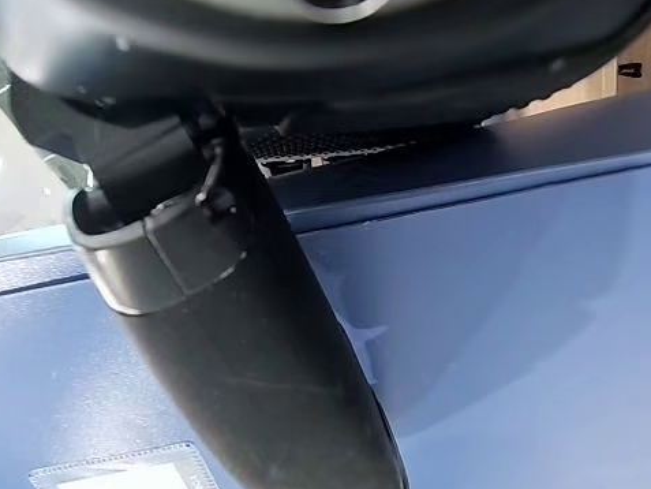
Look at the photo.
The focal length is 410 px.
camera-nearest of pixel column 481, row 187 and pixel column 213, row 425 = Pixel column 213, row 425.
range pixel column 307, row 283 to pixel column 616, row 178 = 7.3 cm.
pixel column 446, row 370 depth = 11.1 cm.
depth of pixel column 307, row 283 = 6.8 cm.
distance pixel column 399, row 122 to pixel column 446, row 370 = 6.7 cm.
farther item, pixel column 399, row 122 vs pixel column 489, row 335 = Pixel column 489, row 335.
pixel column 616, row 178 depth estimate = 9.5 cm.
